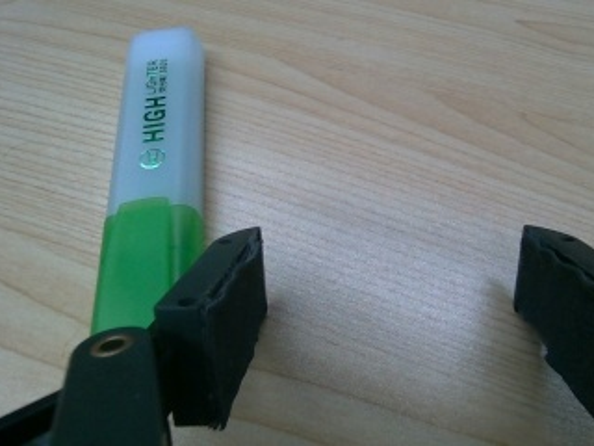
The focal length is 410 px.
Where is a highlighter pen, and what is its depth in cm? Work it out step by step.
Pixel: (153, 233)
Edges: (111, 176), (202, 188)
Size in the image = √((202 - 111)² + (188 - 176)²) = 92 px
Actual size ≈ 2.5 cm
Distance from the camera = focal length · actual size / size in the image = 410 · 2.5 / 92 = 11.1 cm
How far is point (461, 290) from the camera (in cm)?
11.1
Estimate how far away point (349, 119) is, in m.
0.143
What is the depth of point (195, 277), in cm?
6.9
